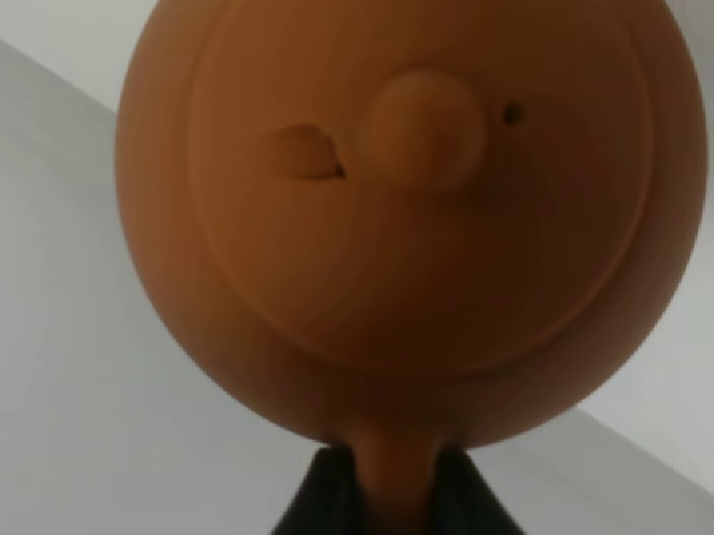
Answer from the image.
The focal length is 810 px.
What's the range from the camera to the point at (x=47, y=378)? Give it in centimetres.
37.7 centimetres
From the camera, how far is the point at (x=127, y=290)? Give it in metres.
0.378 metres
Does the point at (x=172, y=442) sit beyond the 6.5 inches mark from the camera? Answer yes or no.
Yes
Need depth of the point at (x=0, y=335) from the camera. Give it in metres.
0.376 metres
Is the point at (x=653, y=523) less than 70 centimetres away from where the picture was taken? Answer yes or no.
Yes
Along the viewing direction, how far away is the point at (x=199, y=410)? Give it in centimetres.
37.7 centimetres
